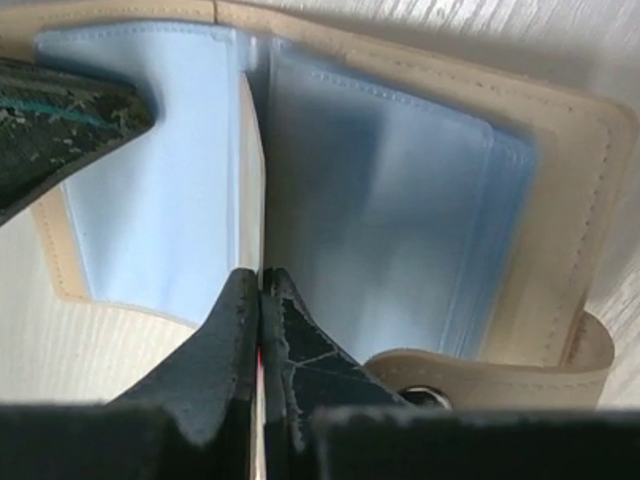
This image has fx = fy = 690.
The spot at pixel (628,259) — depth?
5.6 in
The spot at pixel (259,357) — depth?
4.0 in
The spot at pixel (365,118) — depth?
5.9 in
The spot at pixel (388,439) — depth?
1.3 in
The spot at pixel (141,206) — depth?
7.6 in
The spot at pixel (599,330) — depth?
5.8 in
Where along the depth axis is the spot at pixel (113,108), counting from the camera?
6.6 in
